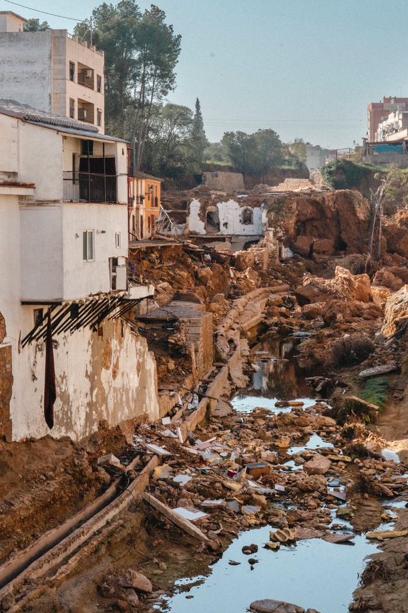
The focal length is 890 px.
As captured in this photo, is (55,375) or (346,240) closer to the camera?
(55,375)

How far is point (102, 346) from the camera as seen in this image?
82.2 feet

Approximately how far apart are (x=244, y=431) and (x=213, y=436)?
133cm

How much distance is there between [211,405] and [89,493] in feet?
38.7

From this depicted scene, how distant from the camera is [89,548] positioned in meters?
18.6

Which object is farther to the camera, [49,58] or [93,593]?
[49,58]

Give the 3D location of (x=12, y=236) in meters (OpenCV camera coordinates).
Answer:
(-4.40, -1.60, 20.24)

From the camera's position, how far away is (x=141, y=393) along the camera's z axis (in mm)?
27669

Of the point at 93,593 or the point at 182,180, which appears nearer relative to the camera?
the point at 93,593

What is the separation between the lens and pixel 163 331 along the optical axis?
112 ft

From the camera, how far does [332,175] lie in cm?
7831

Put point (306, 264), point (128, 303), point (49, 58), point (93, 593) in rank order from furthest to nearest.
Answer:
point (306, 264) > point (49, 58) > point (128, 303) > point (93, 593)

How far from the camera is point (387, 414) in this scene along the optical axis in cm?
3266

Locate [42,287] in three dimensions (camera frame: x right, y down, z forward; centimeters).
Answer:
(-375, -43, 2061)

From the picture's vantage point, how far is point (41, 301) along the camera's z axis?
2064 centimetres

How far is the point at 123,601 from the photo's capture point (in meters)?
17.4

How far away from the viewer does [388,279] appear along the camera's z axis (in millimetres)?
63144

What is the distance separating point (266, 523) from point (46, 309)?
7.28 metres

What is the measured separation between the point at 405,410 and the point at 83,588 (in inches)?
696

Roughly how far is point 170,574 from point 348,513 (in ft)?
17.5

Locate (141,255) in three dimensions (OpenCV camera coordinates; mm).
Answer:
(-3424, -2808, 48598)

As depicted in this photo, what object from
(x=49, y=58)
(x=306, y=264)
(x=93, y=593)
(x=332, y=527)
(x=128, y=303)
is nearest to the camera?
(x=93, y=593)

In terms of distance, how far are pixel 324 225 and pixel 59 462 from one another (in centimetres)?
5381
